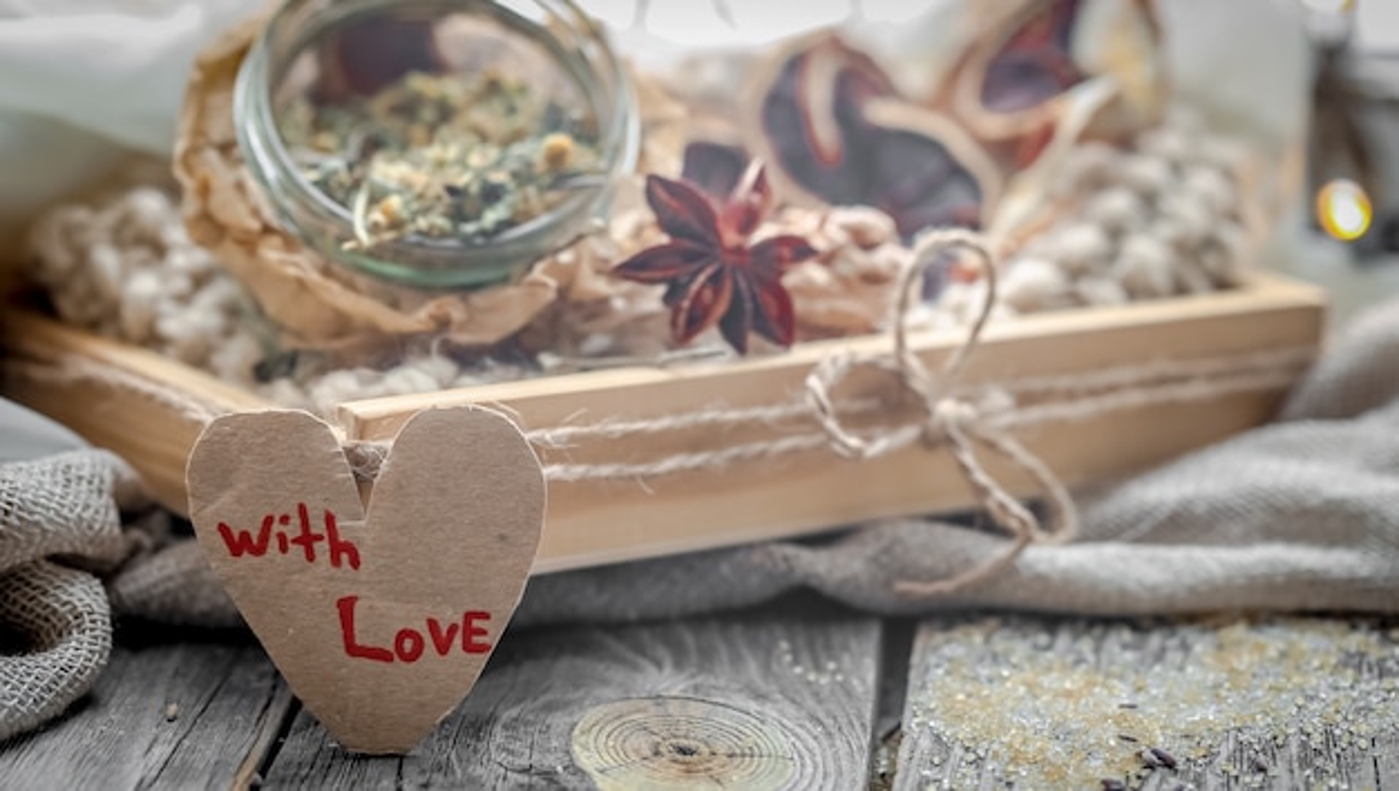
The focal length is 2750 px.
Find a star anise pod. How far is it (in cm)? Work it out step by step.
Location: (720, 262)
Edges: (653, 175), (781, 345)
Size in the image = √((781 - 653)² + (345 - 175)²) = 213 px
True size ≈ 3.2 cm
Depth = focal length · true size / size in the image = 2750 · 3.2 / 213 = 41.3 cm
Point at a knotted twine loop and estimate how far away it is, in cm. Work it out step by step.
Location: (946, 418)
Edges: (901, 275), (1004, 566)
Size in the image = √((1004 - 901)² + (566 - 275)²) = 309 px
True size ≈ 4.8 cm
Depth = focal length · true size / size in the image = 2750 · 4.8 / 309 = 42.7 cm
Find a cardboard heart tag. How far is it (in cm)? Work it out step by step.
Location: (369, 564)
Edges: (191, 456), (499, 635)
Size in the image = √((499 - 191)² + (635 - 456)²) = 356 px
True size ≈ 4.9 cm
Depth = focal length · true size / size in the image = 2750 · 4.9 / 356 = 37.9 cm
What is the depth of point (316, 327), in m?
0.42
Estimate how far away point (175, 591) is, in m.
0.41
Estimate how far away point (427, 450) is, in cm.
37.2
